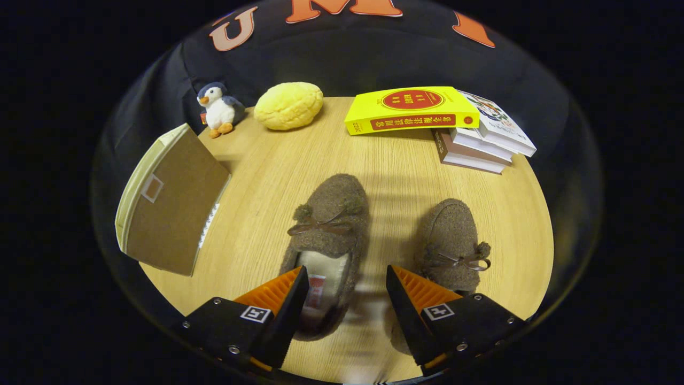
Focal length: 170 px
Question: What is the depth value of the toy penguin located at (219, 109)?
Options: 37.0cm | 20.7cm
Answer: 37.0cm

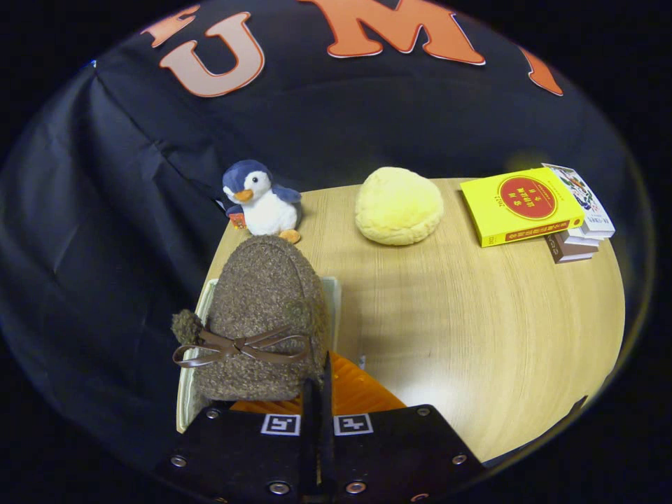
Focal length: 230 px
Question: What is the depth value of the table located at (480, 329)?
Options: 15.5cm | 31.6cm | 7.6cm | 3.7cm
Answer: 31.6cm

